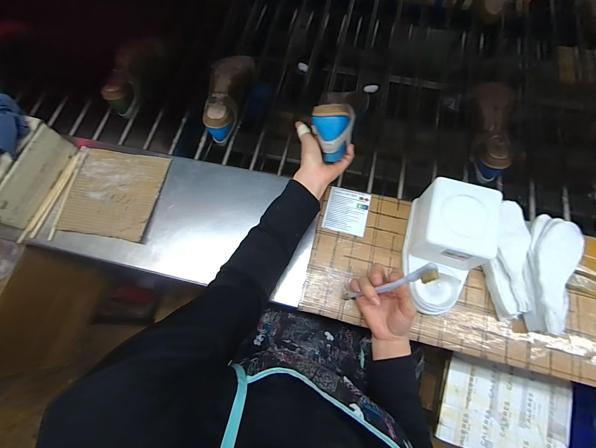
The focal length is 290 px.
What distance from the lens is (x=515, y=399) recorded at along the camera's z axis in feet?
2.11

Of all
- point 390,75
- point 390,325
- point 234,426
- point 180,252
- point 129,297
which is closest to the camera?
point 234,426

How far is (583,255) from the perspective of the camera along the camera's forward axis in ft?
1.47

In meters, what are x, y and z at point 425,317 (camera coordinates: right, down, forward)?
(0.207, 0.152, 0.465)

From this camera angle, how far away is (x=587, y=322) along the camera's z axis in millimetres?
452

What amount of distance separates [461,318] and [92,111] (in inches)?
37.17

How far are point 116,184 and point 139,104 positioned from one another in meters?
0.25

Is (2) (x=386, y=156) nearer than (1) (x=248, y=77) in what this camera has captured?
No

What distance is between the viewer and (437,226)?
40.4 cm

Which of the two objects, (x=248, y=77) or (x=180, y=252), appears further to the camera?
(x=248, y=77)

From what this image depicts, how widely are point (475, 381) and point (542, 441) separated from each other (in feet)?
0.55

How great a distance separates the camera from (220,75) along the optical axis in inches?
25.70

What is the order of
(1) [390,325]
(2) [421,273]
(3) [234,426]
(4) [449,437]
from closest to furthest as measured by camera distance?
(3) [234,426] → (2) [421,273] → (1) [390,325] → (4) [449,437]

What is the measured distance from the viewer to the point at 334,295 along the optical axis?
1.576 ft

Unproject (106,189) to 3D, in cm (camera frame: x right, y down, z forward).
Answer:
(-37.7, -6.8, 56.3)

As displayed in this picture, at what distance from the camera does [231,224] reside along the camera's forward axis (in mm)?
543

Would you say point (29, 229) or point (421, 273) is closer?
point (421, 273)

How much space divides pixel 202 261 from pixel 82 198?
28.2cm

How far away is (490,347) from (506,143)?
0.39 m

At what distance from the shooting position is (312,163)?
0.47 m

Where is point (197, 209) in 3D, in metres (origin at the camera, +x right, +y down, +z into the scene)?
(-0.195, -0.027, 0.552)

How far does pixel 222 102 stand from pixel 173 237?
12.11 inches

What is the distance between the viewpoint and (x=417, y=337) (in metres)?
0.46
